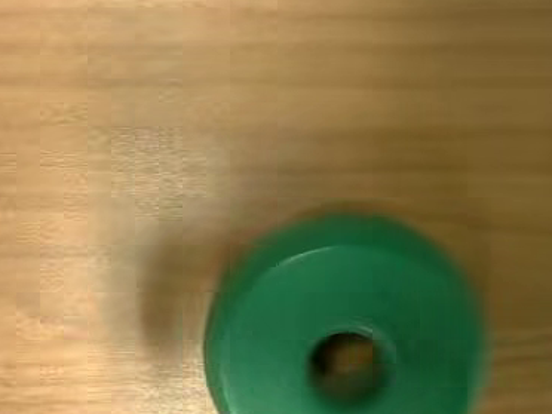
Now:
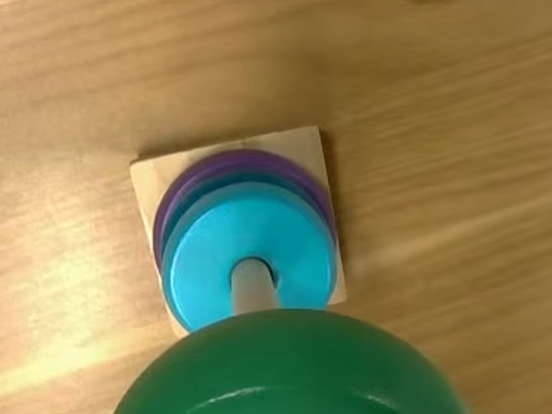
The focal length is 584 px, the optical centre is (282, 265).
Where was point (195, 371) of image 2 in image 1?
on the gripper
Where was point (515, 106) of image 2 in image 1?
out of view
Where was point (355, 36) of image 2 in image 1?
out of view
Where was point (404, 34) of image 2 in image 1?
out of view
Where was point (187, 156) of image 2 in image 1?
out of view
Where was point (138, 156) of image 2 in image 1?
out of view
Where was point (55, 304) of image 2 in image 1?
out of view
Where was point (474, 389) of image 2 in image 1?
out of view
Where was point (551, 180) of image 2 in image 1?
out of view
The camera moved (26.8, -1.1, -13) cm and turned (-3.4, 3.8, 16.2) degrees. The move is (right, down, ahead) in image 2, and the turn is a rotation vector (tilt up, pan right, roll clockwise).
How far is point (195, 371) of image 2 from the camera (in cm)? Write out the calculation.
Match in image 1: it moves with the camera, so can't triangulate
Depth by eye ≈ 7.9 cm
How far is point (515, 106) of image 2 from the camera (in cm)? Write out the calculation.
Match in image 1: out of view, so can't triangulate
Depth by eye ≈ 27.8 cm
